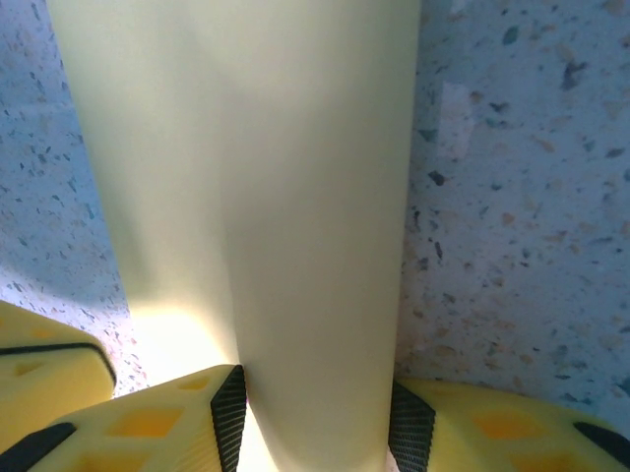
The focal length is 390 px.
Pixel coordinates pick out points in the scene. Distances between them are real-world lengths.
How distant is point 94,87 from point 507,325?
103 millimetres

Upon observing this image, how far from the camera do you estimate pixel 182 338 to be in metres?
0.11

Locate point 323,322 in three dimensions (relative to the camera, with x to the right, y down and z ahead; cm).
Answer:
(0.1, 1.7, 8.0)

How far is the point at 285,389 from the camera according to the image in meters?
0.09

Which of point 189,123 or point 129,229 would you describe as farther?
point 129,229

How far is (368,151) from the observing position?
65mm

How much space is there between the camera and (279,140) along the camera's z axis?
7.0 centimetres

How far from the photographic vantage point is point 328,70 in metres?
0.06

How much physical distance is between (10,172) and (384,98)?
123mm

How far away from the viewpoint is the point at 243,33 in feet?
0.21

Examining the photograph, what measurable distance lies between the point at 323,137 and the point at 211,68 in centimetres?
2.6

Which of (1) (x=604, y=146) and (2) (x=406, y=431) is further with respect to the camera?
(2) (x=406, y=431)

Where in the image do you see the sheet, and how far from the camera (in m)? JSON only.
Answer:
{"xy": [296, 197], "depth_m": 0.073}

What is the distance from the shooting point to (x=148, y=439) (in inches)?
2.31

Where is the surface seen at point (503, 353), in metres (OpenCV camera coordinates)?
(0.036, 0.022, 0.073)

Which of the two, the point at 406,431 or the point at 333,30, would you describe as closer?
the point at 333,30

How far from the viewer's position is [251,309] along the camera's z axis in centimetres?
8.9

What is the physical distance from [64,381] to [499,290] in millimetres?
90
